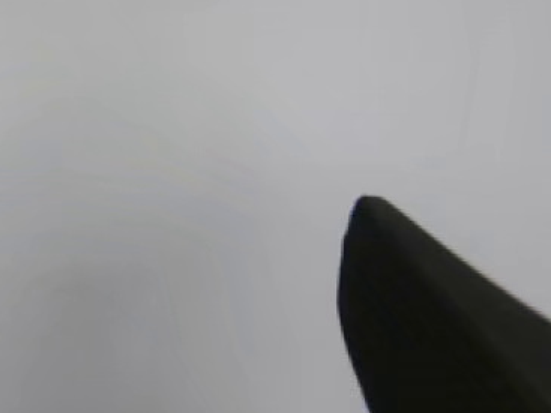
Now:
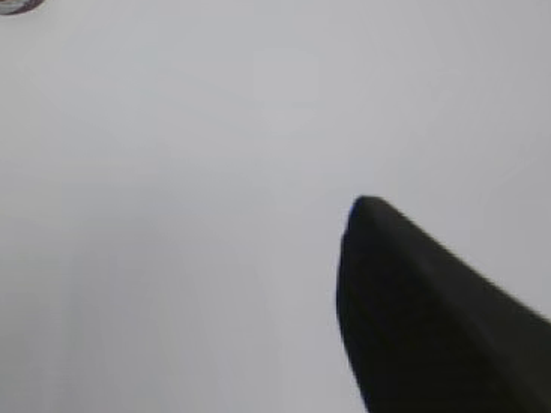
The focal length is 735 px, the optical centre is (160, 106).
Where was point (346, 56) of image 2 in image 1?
[527, 91]
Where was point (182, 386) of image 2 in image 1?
[276, 387]
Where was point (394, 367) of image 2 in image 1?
on the gripper
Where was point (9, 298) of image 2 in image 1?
[126, 252]
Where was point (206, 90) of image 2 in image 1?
[365, 94]
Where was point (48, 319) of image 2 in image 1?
[158, 283]
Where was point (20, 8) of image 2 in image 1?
out of view
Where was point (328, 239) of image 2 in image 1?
hidden
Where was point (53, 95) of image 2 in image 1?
[208, 63]
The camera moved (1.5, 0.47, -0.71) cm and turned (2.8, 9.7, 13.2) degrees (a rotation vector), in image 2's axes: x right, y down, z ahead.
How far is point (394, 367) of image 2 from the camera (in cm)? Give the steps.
Same point in image 1: it moves with the camera, so can't triangulate
Depth ≈ 9.6 cm
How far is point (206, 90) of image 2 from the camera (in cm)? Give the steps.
Same point in image 1: (365, 94)
Lens distortion: small
Without the rotation = (365, 94) rotated by (-2.8, -9.7, -13.2) degrees = (233, 99)
Shift in x = 233 − 206 = 27 px
Pixels from centre = 233 − 160 = 73 px
Depth = (focal length × move right − pixels from centre × move ahead) / shift = (735 × 1.5 − 73 × (-0.71)) / 27 = (1102.5 − (-51.83)) / 27 = 1154.33 / 27 = 42.8 cm
